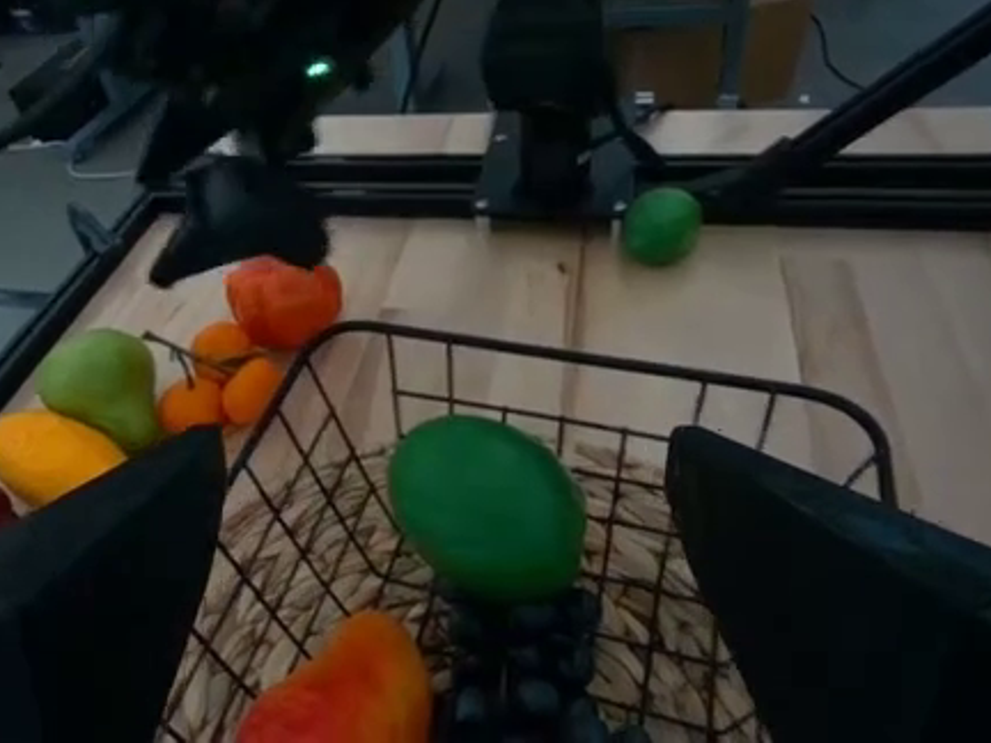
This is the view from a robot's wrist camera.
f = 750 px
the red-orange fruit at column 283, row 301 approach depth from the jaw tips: 37.4 centimeters.
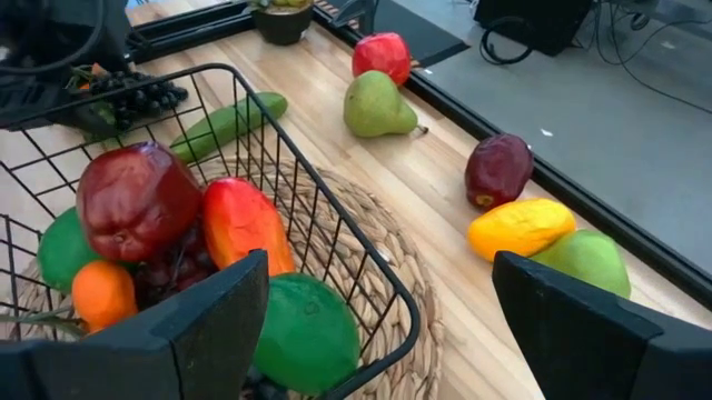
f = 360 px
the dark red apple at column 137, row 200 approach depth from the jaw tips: 12.4 centimeters.
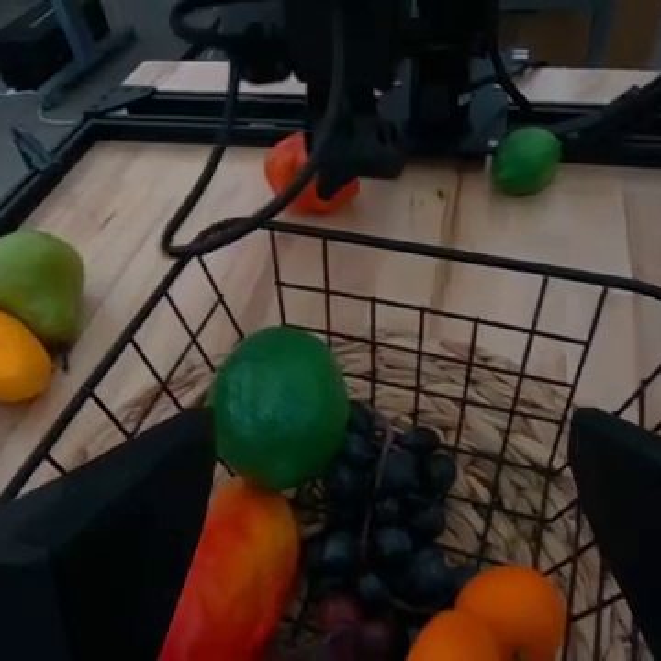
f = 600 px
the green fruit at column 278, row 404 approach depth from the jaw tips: 14.2 centimeters.
